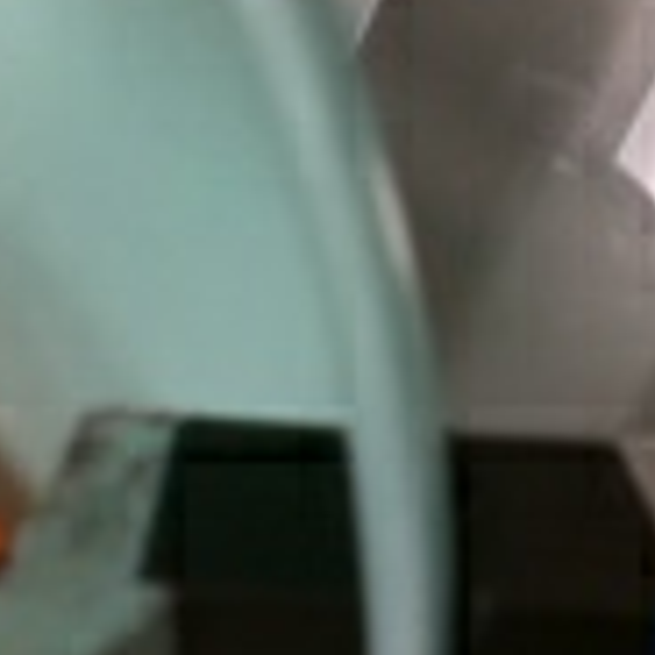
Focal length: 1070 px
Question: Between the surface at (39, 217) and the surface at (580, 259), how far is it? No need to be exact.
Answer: 111mm.

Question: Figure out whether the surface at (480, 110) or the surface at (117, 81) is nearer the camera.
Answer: The surface at (117, 81).

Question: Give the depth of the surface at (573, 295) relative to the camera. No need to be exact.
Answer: 187mm.

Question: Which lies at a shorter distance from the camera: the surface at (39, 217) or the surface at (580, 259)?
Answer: The surface at (39, 217).

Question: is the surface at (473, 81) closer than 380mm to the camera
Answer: Yes.

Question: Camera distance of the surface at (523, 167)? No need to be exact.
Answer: 187mm.

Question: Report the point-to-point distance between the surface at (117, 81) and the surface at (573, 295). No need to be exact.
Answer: 116mm.

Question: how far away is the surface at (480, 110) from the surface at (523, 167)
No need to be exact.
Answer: 12mm.

